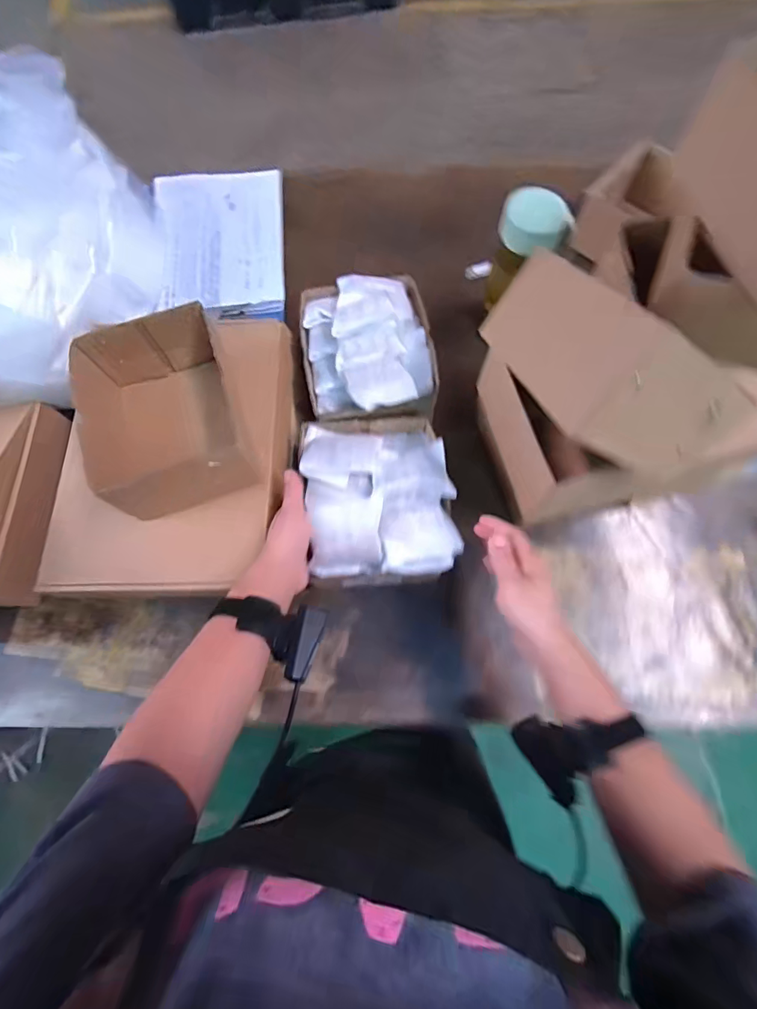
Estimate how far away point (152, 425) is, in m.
0.48
